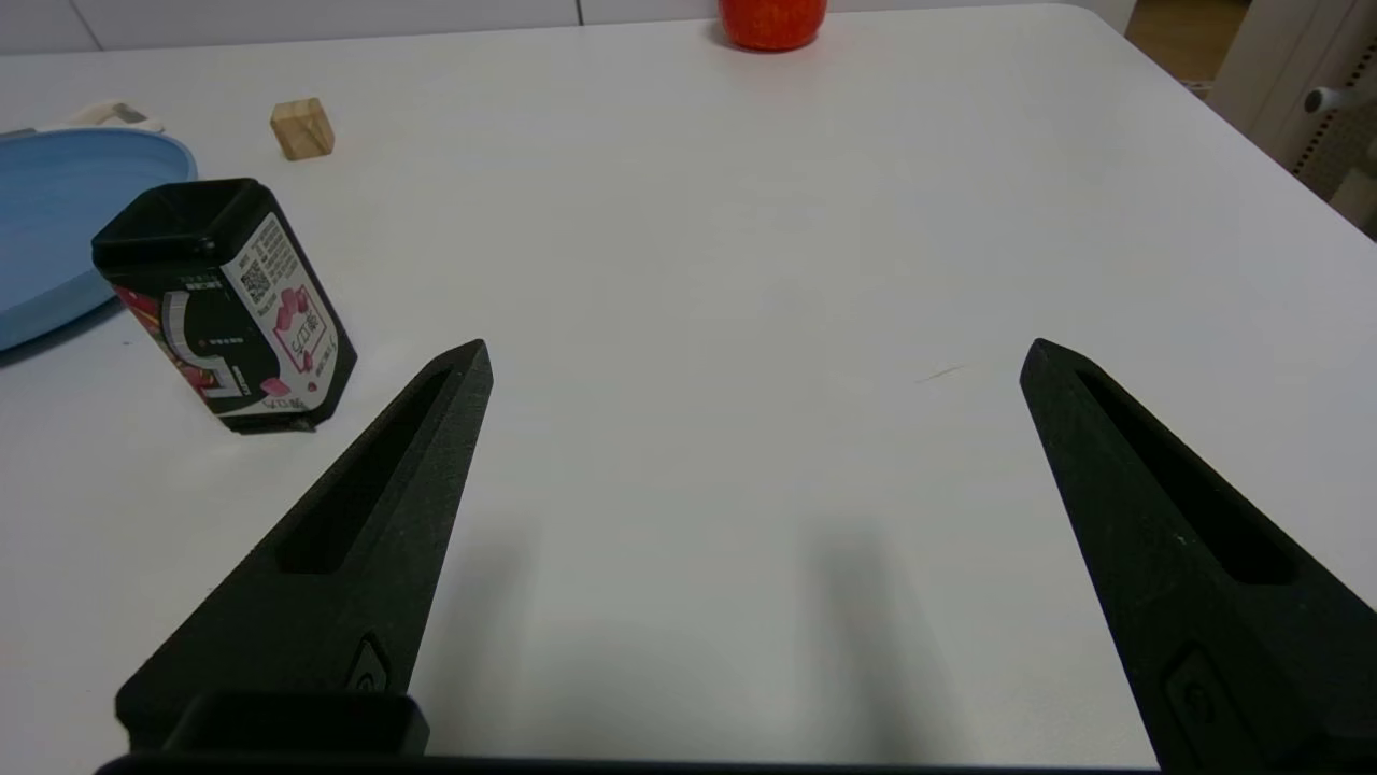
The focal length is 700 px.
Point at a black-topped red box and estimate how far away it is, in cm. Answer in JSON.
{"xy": [221, 307], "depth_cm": 21.7}
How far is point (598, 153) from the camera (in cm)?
40.1
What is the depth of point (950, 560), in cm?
20.6
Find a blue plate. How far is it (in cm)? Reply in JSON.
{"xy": [64, 206], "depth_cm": 38.2}
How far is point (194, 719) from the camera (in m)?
0.055
